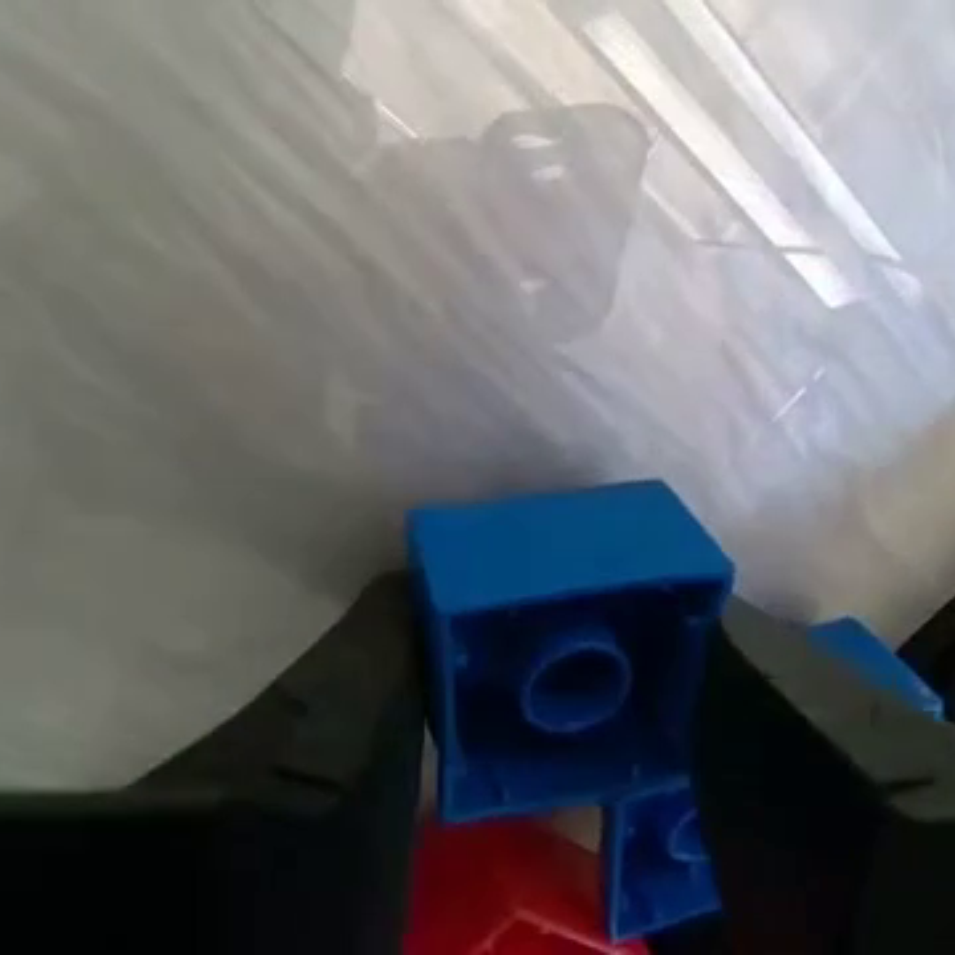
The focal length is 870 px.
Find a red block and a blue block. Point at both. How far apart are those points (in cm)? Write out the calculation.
Red block: pixel (505, 879), depth ≈ 11.6 cm
Blue block: pixel (576, 579), depth ≈ 9.1 cm
Offset across the image ≈ 4.4 cm
Depth offset = 11.6 − 9.1 = 2.5 cm
Straight-line distance = √(offset across the image² + depth offset²) = √(4.4² + 2.5²) = 5.1 cm
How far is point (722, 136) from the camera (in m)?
0.091
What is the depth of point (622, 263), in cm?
9.5
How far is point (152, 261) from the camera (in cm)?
8.2
